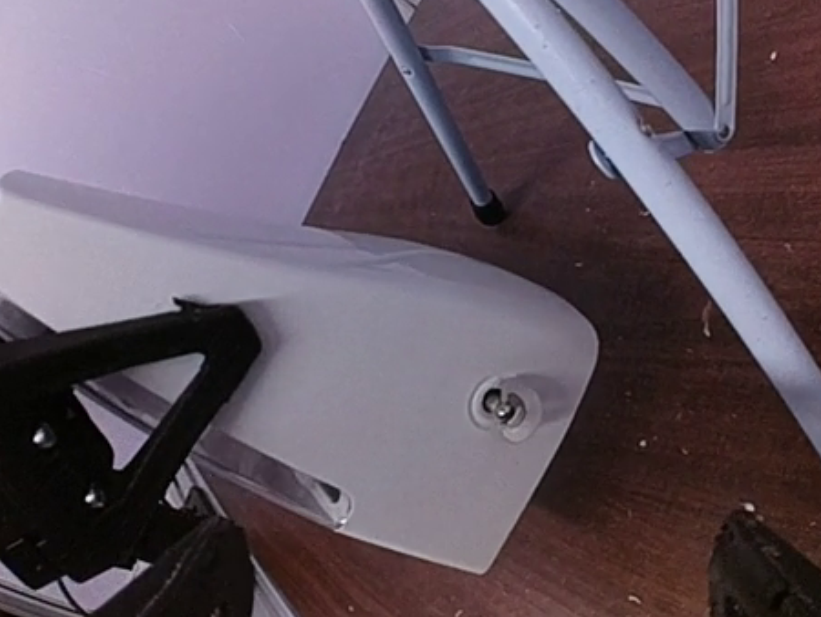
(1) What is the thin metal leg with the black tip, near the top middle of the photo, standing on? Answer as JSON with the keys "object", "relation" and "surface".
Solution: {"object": "thin metal leg with black tip", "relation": "on", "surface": "floor"}
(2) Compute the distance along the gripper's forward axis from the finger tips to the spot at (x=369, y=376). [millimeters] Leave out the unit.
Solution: 80
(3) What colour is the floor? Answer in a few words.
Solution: Reddish brown
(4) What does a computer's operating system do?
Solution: It manages the computer's hardware and lets other programs run on it.
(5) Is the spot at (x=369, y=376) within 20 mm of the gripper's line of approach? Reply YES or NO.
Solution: NO.
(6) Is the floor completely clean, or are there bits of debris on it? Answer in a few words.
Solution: Scattered with small bits of debris
